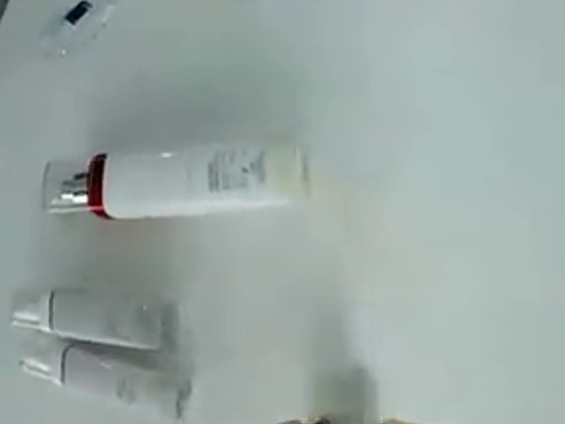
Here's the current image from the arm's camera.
Camera-to-spot at pixel column 242, row 387 range? I need it in centimeters. No need to be exact. Say it as you would aloud.
Twenty-four centimetres.
Looking at this photo, what's the depth of the spot at pixel column 79, row 163? I need it in centimeters. No need to be exact. Say it as you would aloud.
Twenty-seven centimetres.
camera to the spot at pixel column 269, row 97 distance pls
I need it in centimeters. No need to be exact. Say it as you would aloud.
Twenty-six centimetres.
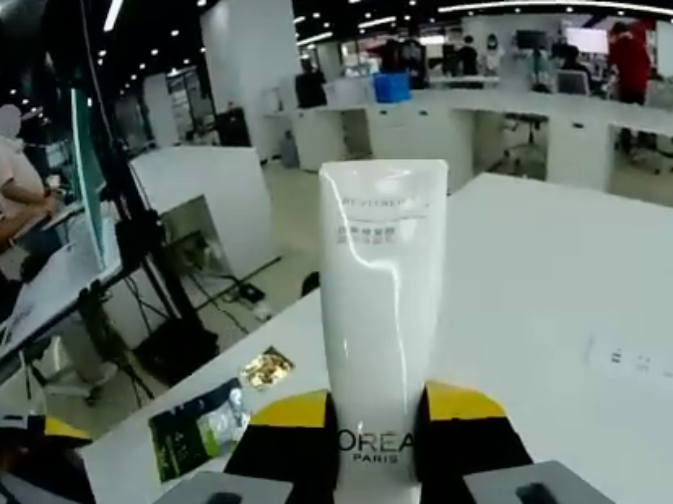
Camera-to-spot at pixel column 496, row 169 range? I need it in centimeters. No need to be exact. Say it as you would aloud.
Two hundred ninety-four centimetres.
Looking at this photo, what's the depth of the spot at pixel column 444, row 69? I need it in centimeters. No need to be exact. Say it as you would aloud.
Four hundred seventy-seven centimetres.
camera to the spot at pixel column 311, row 194 distance pls
I need it in centimeters. No need to be exact. Say it as you would aloud.
Three hundred twenty-three centimetres.
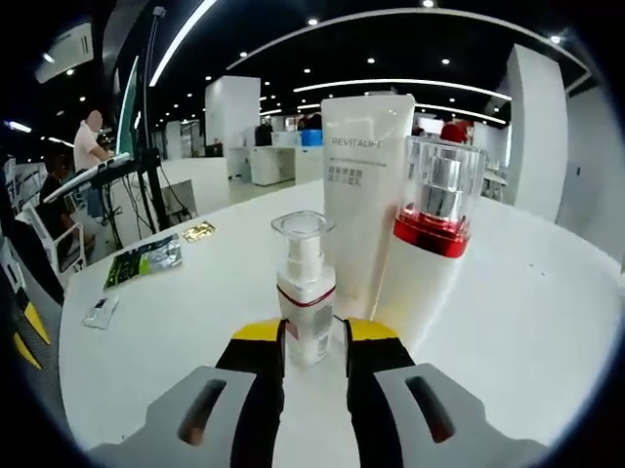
Camera-to-spot at pixel column 360, row 302 range? I need it in centimeters. No need to be exact. Say it as you would aloud.
Thirteen centimetres.
Looking at this photo, what's the depth of the spot at pixel column 189, row 371? I need it in centimeters. No need to be exact. Say it as you would aloud.
Twelve centimetres.
camera to the spot at pixel column 229, row 128 distance pls
I need it in centimeters. No need to be exact. Say it as you would aloud.
Three hundred sixty-nine centimetres.
